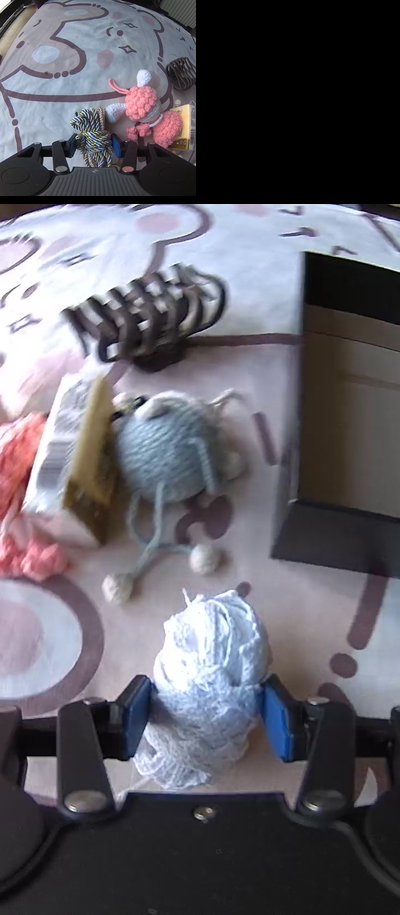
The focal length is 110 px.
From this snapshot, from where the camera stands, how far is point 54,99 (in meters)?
0.177

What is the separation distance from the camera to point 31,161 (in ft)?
0.184

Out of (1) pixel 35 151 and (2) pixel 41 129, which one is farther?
(2) pixel 41 129

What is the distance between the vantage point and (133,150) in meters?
0.081

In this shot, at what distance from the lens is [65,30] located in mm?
224

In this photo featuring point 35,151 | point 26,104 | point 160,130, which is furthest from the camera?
point 26,104

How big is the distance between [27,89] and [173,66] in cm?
26.9

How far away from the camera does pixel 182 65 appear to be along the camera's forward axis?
0.180m

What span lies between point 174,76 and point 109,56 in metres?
0.139

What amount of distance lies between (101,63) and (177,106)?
0.175m

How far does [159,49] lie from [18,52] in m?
0.341

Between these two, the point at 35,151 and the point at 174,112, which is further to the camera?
the point at 174,112

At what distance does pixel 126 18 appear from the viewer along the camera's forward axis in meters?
0.256

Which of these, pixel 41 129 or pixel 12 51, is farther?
pixel 12 51

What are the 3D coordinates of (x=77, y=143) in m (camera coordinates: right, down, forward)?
(-0.024, 0.054, 0.125)

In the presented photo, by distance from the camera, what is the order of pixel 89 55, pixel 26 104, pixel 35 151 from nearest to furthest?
1. pixel 35 151
2. pixel 26 104
3. pixel 89 55

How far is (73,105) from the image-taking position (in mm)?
176

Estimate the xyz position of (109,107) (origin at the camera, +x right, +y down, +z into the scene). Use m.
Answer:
(0.017, 0.014, 0.161)

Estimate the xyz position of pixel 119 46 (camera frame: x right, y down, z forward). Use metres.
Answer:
(0.045, -0.109, 0.218)

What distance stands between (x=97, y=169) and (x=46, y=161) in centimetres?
13.5

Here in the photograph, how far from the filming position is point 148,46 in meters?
0.231

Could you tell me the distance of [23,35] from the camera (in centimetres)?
22.0

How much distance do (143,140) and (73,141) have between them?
12.0 cm
